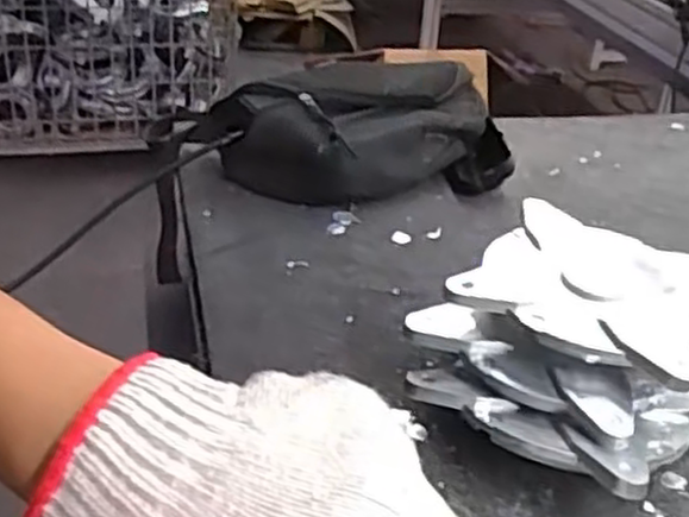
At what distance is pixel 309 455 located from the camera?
25.5cm

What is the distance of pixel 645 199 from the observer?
31.28 inches

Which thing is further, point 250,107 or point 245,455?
point 250,107

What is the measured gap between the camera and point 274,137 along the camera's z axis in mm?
736

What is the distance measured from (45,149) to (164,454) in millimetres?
1954

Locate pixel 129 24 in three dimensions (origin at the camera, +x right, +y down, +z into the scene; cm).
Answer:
(-49.2, -53.6, 202.3)

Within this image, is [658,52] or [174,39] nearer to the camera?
[658,52]

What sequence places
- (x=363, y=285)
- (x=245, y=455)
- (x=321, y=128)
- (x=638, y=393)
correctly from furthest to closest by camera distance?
(x=321, y=128) → (x=363, y=285) → (x=638, y=393) → (x=245, y=455)

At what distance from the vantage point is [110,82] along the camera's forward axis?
205.4cm

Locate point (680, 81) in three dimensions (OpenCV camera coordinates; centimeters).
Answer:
(49.9, -26.3, 129.3)

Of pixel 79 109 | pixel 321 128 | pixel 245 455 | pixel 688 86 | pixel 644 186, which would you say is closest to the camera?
pixel 245 455

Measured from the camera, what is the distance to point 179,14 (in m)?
2.079

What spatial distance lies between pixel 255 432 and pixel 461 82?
619mm

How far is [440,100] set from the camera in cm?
80.1

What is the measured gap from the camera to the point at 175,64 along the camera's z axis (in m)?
2.089

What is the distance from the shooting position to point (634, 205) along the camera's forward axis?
0.788 metres

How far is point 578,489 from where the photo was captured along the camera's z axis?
0.488m

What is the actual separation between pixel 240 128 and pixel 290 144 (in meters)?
0.045

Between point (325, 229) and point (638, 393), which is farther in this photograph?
point (325, 229)

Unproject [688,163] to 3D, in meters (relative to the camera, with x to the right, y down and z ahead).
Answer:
(0.337, -0.093, 0.856)

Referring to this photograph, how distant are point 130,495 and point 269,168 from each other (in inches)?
20.07

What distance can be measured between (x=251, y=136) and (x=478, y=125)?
212 millimetres

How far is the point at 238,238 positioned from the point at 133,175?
1527mm
